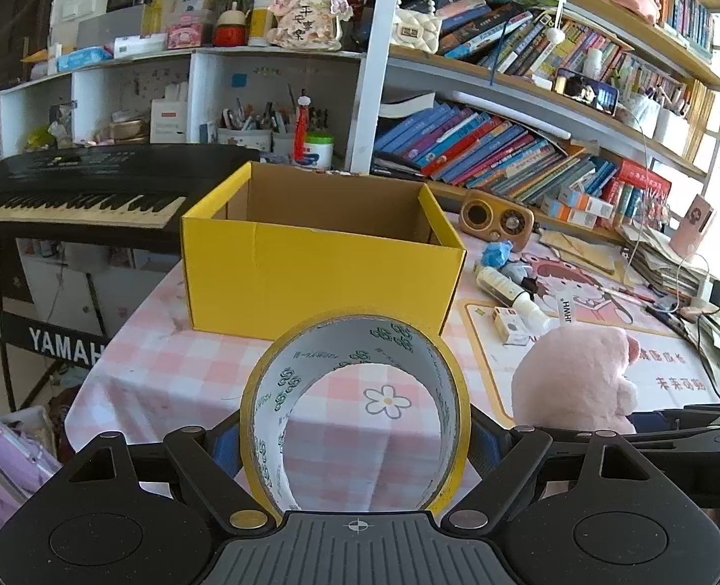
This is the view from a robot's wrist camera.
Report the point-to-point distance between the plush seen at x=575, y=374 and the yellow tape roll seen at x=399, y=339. I get 10.5 cm.
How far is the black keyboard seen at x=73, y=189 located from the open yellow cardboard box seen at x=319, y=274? Approximately 66.1 cm.
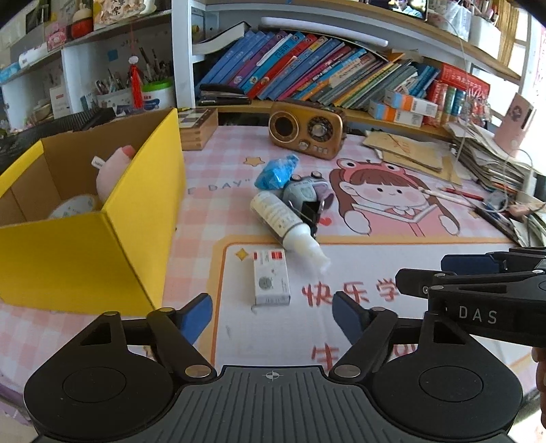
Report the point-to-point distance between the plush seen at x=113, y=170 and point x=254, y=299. I get 21.6 cm.
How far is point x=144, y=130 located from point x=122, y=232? Approximately 19.9 cm.
